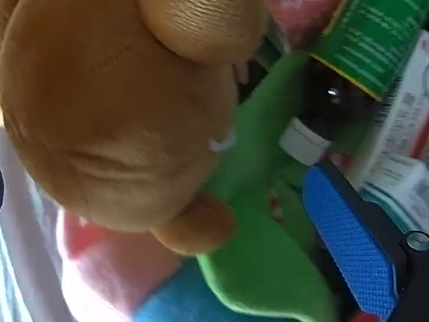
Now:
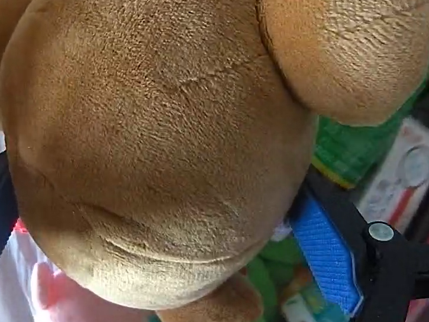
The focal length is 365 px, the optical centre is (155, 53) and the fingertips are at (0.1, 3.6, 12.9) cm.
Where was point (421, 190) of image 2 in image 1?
out of view
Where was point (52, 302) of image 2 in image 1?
[79, 251]
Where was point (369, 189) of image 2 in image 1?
[395, 102]
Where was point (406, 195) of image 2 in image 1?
out of view
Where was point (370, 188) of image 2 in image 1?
[397, 101]
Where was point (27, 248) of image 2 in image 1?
[44, 200]
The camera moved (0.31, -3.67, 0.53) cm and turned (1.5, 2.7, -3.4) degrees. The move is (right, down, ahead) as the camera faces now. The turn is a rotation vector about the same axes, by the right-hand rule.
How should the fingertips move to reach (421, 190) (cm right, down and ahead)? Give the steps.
Same point in image 1: out of view, so can't triangulate
Estimated depth ~ 16.5 cm
Right of the camera ~ 16.0 cm
Down from the camera ~ 8.2 cm
From the fingertips = (right, down, depth) - fingertips = (16.0, 8.2, 16.5) - (0.1, 3.6, 12.9) = (15.9, 4.6, 3.6) cm
Between the fingers? no
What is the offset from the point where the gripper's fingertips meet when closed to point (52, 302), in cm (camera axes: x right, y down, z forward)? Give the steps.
Same point in image 1: (79, 251)
Lens distortion: too large to triangulate
Estimated depth ~ 18.6 cm
Right of the camera ~ -6.6 cm
Down from the camera ~ 15.9 cm
From the fingertips = (right, down, depth) - fingertips = (-6.6, 15.9, 18.6) - (0.1, 3.6, 12.9) = (-6.7, 12.3, 5.7) cm
Between the fingers? no
